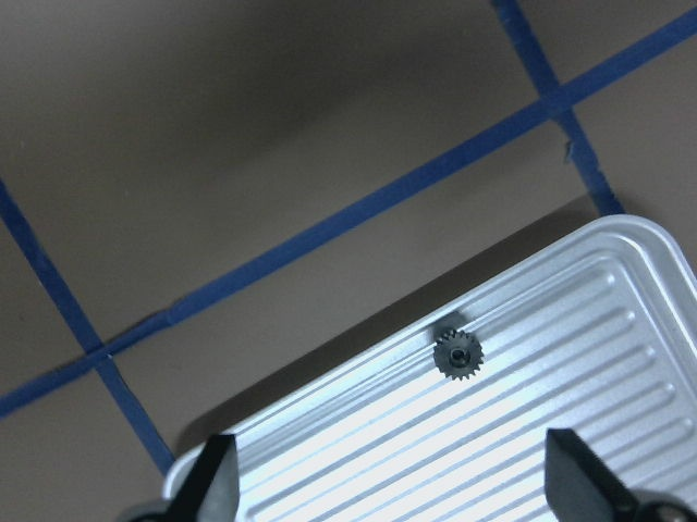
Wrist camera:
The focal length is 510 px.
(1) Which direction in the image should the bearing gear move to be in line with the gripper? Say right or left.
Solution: left
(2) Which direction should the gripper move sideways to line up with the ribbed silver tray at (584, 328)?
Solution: right
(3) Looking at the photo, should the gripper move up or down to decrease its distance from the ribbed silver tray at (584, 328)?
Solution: up
